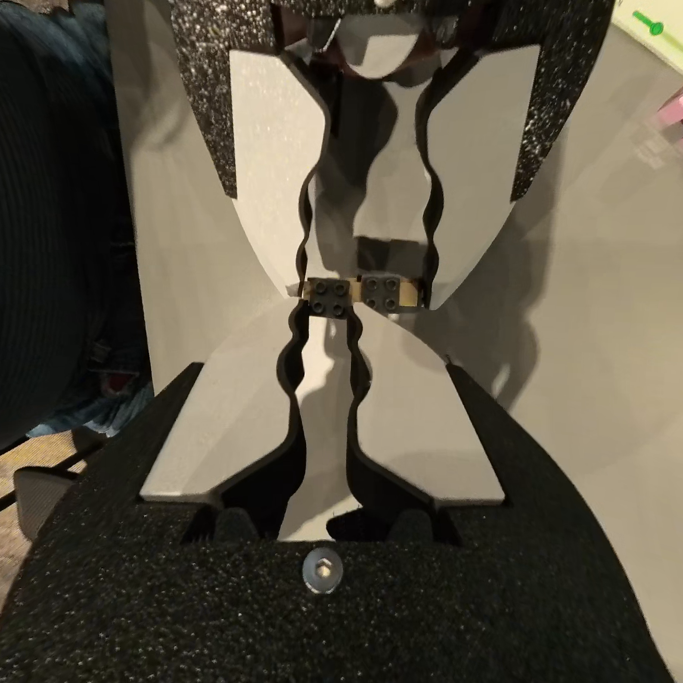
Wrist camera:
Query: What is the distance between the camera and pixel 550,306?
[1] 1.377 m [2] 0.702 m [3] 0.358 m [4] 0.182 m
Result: 4
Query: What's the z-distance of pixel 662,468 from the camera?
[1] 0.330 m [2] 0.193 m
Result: 2
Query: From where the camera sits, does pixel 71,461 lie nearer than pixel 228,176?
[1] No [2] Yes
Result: 1
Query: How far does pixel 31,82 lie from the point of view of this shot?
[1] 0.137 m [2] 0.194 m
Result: 2
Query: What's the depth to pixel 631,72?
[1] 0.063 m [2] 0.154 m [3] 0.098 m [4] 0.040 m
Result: 2
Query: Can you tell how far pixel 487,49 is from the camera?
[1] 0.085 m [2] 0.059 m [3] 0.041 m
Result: 1
